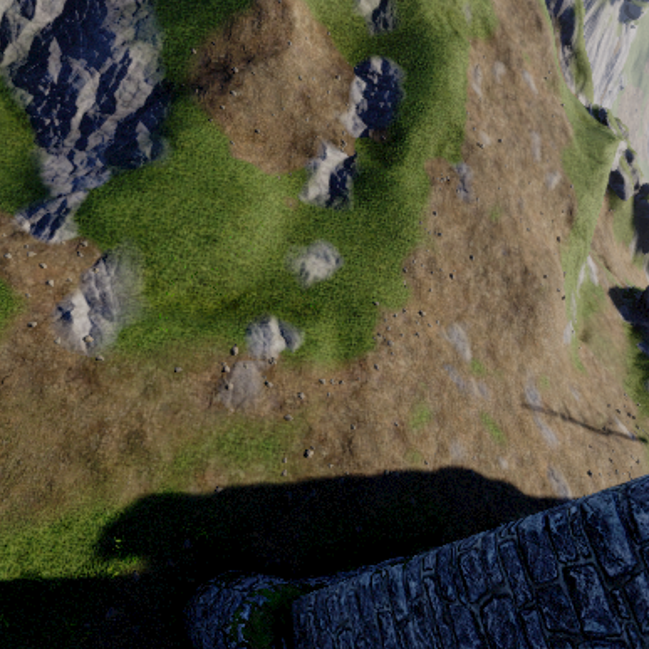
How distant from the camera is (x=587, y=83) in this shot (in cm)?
5045

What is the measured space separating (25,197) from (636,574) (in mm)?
24832

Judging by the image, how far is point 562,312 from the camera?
30983 millimetres

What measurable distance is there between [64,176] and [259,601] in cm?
1955

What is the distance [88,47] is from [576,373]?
31774 millimetres

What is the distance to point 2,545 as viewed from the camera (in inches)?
590

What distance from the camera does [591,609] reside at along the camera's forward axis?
6.80m

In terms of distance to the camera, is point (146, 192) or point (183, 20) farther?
point (183, 20)

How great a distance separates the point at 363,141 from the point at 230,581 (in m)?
23.1

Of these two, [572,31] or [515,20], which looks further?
[572,31]

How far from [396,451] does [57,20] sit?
27486 millimetres

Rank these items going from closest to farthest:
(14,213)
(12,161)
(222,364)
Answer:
1. (222,364)
2. (14,213)
3. (12,161)

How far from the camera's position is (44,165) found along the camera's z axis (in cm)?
2495

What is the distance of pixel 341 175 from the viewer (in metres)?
28.4

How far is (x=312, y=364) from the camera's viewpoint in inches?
860

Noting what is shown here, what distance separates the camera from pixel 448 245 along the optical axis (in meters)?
28.4

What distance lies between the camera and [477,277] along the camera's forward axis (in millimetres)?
28536

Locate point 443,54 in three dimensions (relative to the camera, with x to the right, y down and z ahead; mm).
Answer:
(7173, -16021, 32602)

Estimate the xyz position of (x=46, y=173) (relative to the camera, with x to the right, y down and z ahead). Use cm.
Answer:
(-1212, -653, 2447)

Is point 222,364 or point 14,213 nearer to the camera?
point 222,364

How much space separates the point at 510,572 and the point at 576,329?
3051cm

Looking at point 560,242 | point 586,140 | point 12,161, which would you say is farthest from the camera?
point 586,140

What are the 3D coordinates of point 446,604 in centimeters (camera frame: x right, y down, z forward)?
(216, 493, 909)
